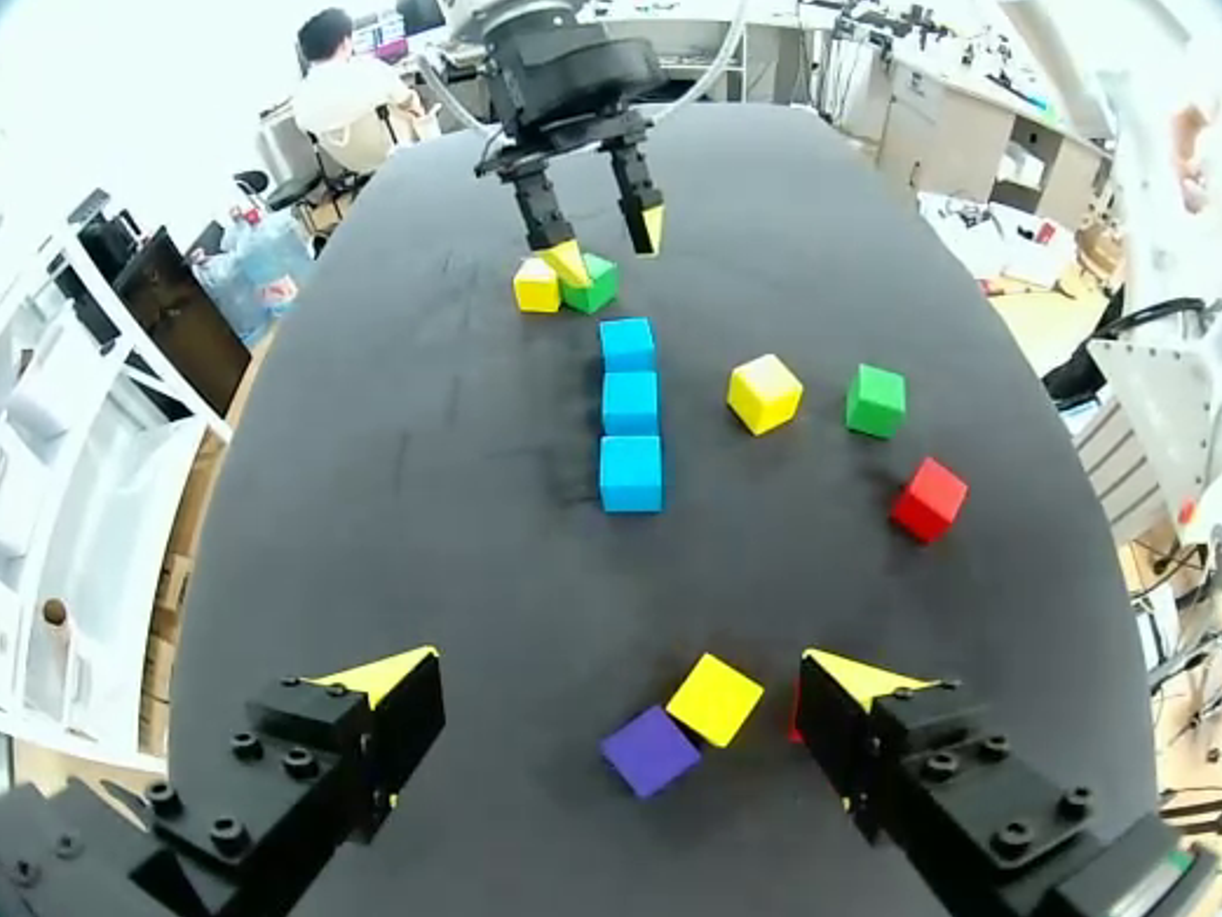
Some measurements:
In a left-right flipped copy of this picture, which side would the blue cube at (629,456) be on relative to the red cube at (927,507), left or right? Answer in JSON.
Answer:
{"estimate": "right"}
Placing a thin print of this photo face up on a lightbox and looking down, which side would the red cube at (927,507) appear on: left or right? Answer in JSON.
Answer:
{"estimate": "right"}
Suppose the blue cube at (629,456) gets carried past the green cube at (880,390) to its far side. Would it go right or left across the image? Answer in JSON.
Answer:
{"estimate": "right"}
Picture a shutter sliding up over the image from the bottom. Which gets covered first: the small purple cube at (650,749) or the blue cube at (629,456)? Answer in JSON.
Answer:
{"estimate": "the small purple cube"}
